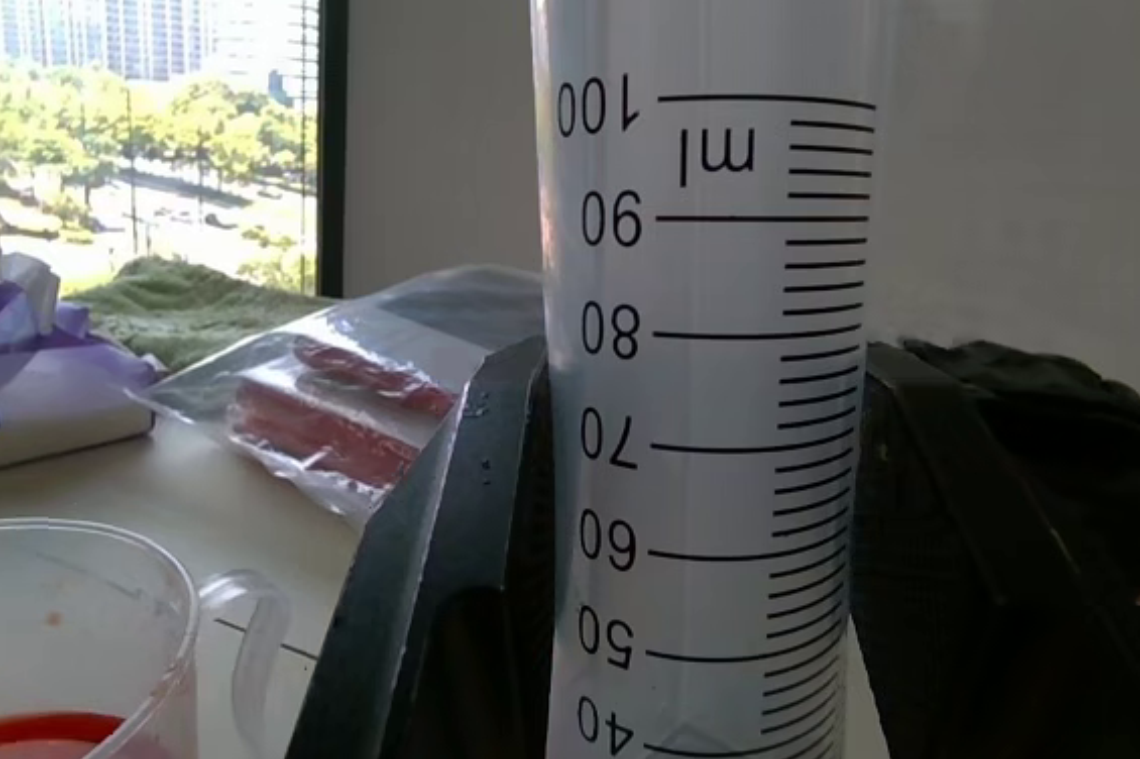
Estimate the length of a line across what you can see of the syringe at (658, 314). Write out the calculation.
True size ≈ 3.0 cm
Endpoints: (545, 314), (864, 314)
Size in pixels = 864 - 545 = 319 px
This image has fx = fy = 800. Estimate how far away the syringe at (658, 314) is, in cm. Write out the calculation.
Distance from the camera = focal length · true size / size in pixels = 800 · 3.0 / 319 = 7.5 cm
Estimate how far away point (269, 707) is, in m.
0.264
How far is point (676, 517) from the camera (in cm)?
7.3
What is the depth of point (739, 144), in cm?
6.6
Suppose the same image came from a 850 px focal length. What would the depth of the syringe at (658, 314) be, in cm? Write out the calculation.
Distance from the camera = focal length · true size / size in pixels = 850 · 3.0 / 319 = 8.0 cm
